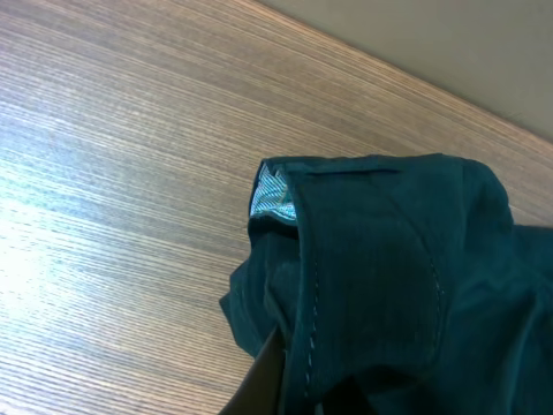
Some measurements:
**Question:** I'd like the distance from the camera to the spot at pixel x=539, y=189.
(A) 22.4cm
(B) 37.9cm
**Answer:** (B) 37.9cm

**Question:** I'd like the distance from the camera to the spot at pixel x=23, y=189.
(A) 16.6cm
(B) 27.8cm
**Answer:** (B) 27.8cm

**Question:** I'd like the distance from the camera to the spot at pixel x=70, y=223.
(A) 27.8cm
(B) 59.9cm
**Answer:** (A) 27.8cm

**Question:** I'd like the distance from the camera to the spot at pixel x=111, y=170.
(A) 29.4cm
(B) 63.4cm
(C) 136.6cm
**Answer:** (A) 29.4cm

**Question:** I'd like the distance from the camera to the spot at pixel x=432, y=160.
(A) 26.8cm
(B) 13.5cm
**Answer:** (A) 26.8cm

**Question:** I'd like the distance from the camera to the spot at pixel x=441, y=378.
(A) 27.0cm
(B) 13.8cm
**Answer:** (A) 27.0cm

